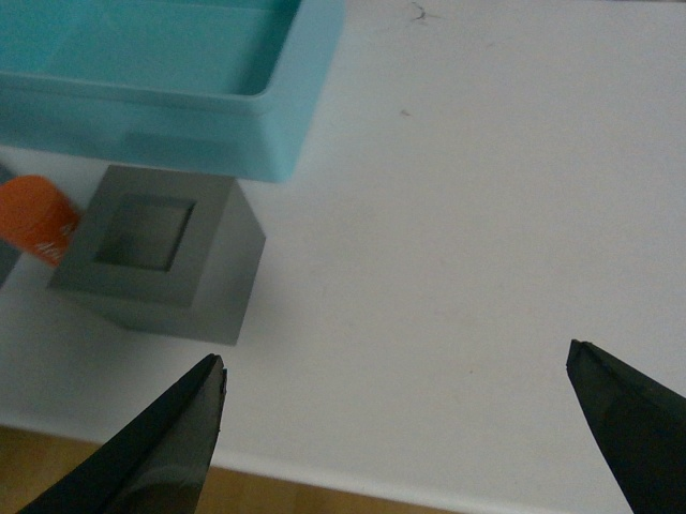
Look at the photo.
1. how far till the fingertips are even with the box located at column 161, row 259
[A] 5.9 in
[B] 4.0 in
[A] 5.9 in
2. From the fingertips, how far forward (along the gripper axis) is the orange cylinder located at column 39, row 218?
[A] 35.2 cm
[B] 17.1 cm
[B] 17.1 cm
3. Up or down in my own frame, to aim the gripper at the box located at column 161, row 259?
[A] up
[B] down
[B] down
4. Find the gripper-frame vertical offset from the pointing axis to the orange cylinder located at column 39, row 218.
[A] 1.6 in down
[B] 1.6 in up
[A] 1.6 in down
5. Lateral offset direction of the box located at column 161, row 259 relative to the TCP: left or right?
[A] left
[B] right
[A] left
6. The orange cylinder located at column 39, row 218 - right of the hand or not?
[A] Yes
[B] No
[B] No
